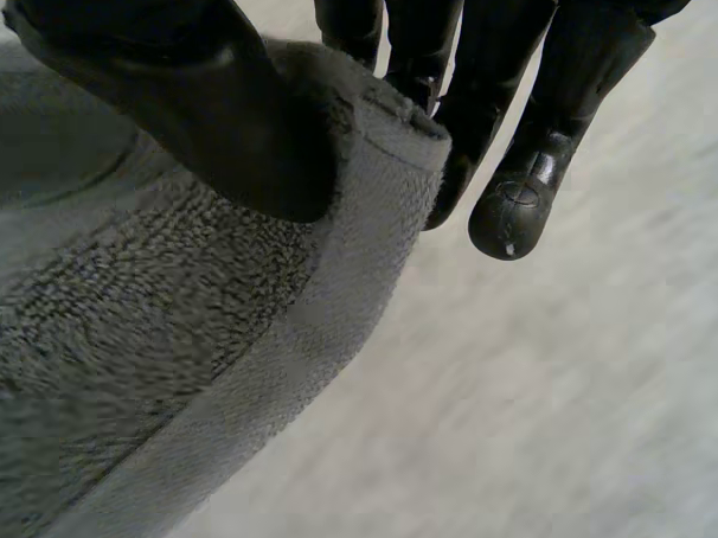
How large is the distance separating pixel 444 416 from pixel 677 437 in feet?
0.653

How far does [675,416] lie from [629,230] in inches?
6.69

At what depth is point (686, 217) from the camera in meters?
0.434

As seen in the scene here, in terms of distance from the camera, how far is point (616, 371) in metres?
0.418

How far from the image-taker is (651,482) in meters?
0.399

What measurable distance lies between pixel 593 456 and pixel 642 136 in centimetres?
30.7

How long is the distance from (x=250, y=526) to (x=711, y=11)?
681 millimetres

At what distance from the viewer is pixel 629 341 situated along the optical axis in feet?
1.381

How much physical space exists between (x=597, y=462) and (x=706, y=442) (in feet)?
0.305

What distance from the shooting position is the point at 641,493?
399mm

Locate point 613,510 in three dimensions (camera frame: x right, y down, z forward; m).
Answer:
(0.218, 0.207, 0.399)

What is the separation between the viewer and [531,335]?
0.433m

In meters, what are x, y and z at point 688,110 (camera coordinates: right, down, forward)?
(0.324, -0.155, 0.452)

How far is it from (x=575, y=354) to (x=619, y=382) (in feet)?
0.142

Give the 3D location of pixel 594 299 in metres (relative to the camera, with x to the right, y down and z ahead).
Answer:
(0.218, 0.028, 0.432)

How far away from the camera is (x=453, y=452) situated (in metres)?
0.426

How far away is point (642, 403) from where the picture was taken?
1.348ft

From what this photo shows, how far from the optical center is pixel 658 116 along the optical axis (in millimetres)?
454
